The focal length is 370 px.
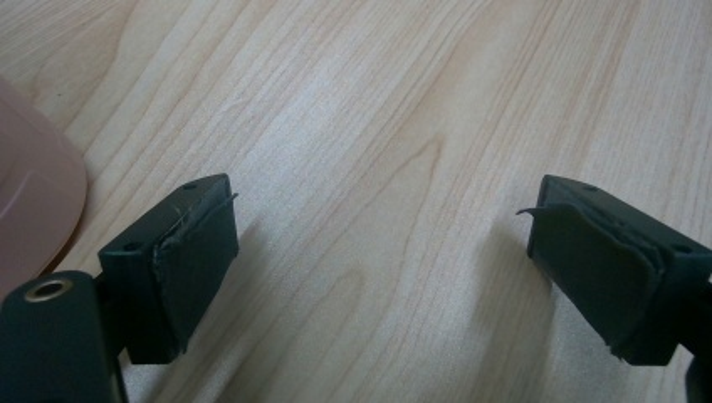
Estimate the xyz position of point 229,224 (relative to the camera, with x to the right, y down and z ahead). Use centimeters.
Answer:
(-3.0, 0.5, 8.7)

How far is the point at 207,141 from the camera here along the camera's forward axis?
11.5 cm

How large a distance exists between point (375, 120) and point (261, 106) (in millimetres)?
38

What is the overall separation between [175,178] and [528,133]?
111 mm

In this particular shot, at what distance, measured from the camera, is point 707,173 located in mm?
112

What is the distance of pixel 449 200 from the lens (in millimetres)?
107

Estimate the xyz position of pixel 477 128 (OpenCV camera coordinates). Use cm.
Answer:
(3.9, -2.4, 11.8)

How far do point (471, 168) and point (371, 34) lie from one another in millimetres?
64

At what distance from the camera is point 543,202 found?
0.290 feet

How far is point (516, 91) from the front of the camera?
0.408 ft

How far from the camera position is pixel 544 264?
0.09 meters

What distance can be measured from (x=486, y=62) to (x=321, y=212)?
0.08 metres

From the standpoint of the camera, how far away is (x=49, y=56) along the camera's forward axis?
0.13m

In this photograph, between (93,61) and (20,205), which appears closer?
(20,205)

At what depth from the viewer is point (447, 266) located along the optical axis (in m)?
0.10

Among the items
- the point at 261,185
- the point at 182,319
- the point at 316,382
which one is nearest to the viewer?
the point at 182,319
